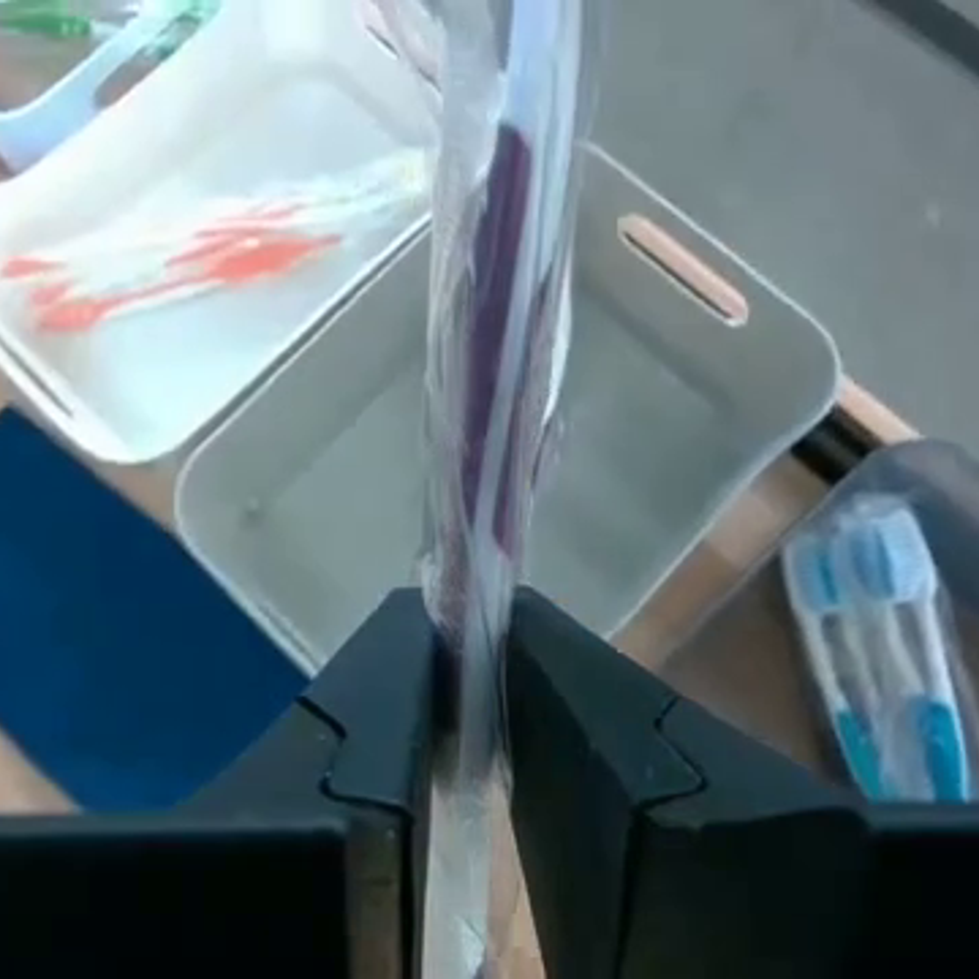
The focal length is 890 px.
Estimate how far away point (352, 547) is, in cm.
35.2
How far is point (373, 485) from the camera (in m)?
0.358
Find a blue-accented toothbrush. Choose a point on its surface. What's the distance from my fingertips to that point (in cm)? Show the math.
Where the fingertips would meet: pixel (482, 632), depth ≈ 10.9 cm
Blue-accented toothbrush: pixel (885, 545), depth ≈ 29.4 cm
Ahead = object depth − fingertip depth = 29.4 − 10.9 = 18.5 cm
Right of the fingertips ≈ 15.3 cm
Down from the fingertips ≈ 0.3 cm
Total distance = √(ahead² + right² + down²) = √(18.5² + 15.3² + 0.3²) = 24.0 cm
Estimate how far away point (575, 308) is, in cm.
37.4
